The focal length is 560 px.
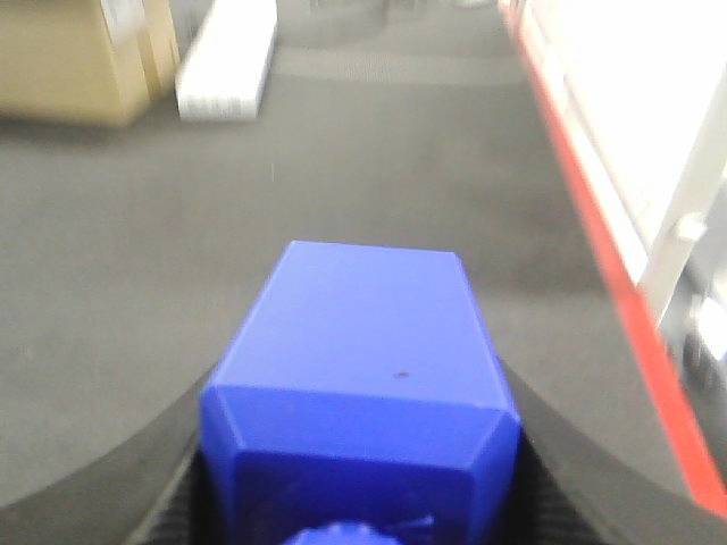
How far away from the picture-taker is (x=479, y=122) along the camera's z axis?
105.2 centimetres

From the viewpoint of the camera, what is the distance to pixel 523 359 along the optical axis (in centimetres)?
57.3

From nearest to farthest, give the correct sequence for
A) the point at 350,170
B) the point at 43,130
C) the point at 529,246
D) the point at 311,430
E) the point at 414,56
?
the point at 311,430 → the point at 529,246 → the point at 350,170 → the point at 43,130 → the point at 414,56

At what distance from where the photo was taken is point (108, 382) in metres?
0.540

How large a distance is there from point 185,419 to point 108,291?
61.4 cm

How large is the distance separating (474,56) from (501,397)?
1386mm

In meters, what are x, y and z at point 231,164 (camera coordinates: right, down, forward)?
(-0.215, -0.145, 0.906)

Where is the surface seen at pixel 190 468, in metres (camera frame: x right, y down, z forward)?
(-0.025, 0.031, 0.081)

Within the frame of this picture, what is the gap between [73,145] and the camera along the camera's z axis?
3.109 feet

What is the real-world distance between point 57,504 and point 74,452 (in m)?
0.476

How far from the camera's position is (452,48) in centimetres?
140.5

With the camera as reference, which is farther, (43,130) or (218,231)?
(43,130)

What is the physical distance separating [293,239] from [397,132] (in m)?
0.379

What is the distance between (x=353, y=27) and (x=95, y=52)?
78.8cm

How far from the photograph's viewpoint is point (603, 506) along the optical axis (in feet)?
0.234

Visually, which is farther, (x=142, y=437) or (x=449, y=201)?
(x=449, y=201)

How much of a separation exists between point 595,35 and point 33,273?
0.925m

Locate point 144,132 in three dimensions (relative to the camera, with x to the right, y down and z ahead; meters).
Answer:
(-0.388, -0.215, 0.996)

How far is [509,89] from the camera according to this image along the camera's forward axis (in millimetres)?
1182

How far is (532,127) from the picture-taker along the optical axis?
3.381 feet

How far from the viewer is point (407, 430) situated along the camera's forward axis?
82 mm

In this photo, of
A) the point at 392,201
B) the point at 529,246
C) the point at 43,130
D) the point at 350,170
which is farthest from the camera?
the point at 43,130

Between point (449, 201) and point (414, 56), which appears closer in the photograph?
point (449, 201)
